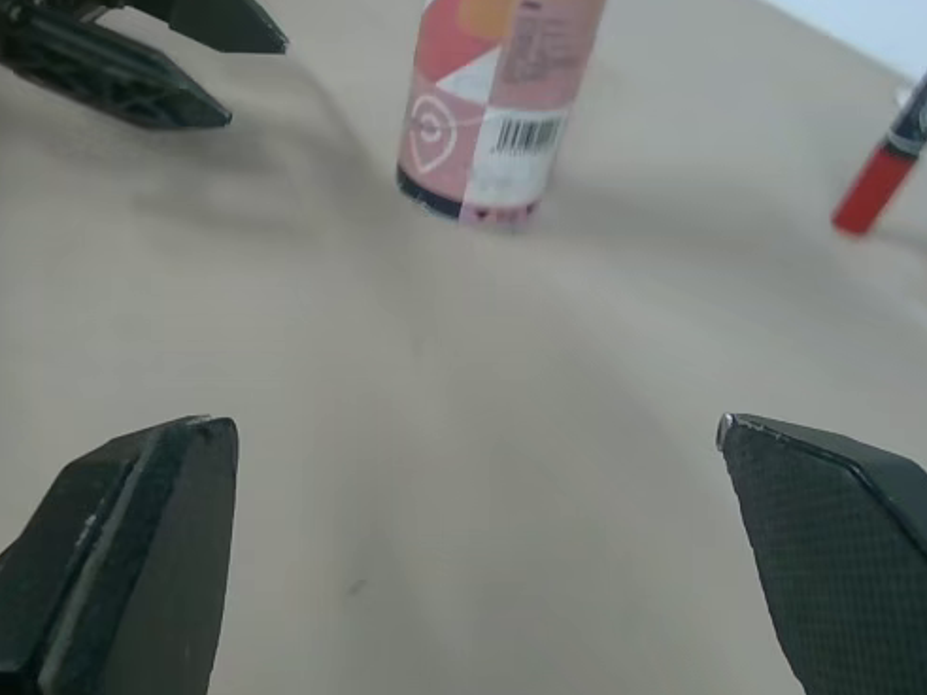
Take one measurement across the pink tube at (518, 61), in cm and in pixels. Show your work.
Physical size ≈ 6.5 cm
Edges: (420, 37), (583, 78)
Apparent size = √((583 − 420)² + (78 − 37)²) = 168 px
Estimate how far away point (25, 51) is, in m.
0.255
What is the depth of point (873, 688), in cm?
6.9
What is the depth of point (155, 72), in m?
0.257
